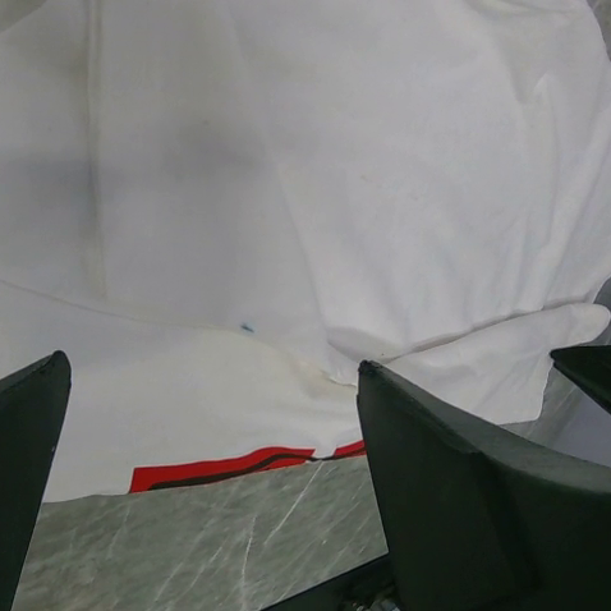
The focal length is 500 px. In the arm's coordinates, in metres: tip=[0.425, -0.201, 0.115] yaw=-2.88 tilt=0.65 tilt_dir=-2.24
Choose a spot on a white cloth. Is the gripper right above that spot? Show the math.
White cloth: at (226, 201)
Spot straight below the gripper: (104, 254)
Offset right in the image ≈ 0.062 m
Offset up in the image ≈ 0.015 m
Image right, in the arm's axes = (cos(yaw), sin(yaw)) = (cos(-2.88), sin(-2.88)) = (-0.966, -0.259)
Image up, in the arm's axes = (-sin(yaw), cos(yaw)) = (0.259, -0.966)
Move = offset right · image right + offset up · image up = 0.062 · (-0.966, -0.259) + 0.015 · (0.259, -0.966) = (-0.056, -0.031) m
Goal = tip + move = (0.425, -0.201) + (-0.056, -0.031) = (0.369, -0.232) m
Distance to move = √((-0.056)² + (-0.031)²) = 0.064 m
Lined up (within 0.02 m)? 0.064 ≥ 0.02, so no
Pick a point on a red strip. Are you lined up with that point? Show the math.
Red strip: at (147, 476)
Spot straight below the gripper: (104, 254)
Offset right in the image ≈ 0.009 m
Offset up in the image ≈ -0.148 m
Image right, in the arm's axes = (cos(yaw), sin(yaw)) = (cos(-2.88), sin(-2.88)) = (-0.966, -0.259)
Image up, in the arm's axes = (-sin(yaw), cos(yaw)) = (0.259, -0.966)
Move = offset right · image right + offset up · image up = 0.009 · (-0.966, -0.259) + (-0.148) · (0.259, -0.966) = (-0.047, 0.141) m
Goal = tip + move = (0.425, -0.201) + (-0.047, 0.141) = (0.378, -0.060) m
Distance to move = √((-0.047)² + 0.141²) = 0.149 m
Lined up (within 0.02 m)? 0.149 ≥ 0.02, so no
